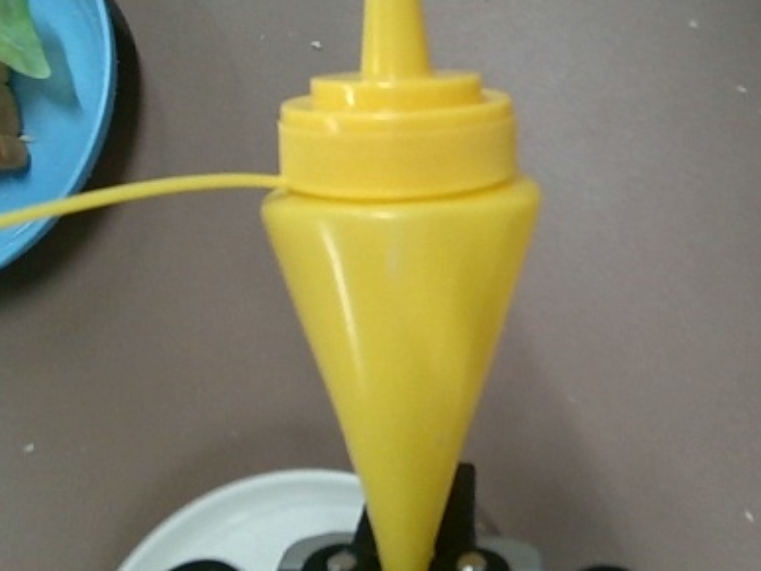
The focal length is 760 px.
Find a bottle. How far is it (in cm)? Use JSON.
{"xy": [403, 210], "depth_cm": 10.9}
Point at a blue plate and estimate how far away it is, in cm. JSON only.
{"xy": [67, 110], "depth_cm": 36.3}
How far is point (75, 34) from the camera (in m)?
0.364
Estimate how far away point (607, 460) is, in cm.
30.0
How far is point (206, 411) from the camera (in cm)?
32.9
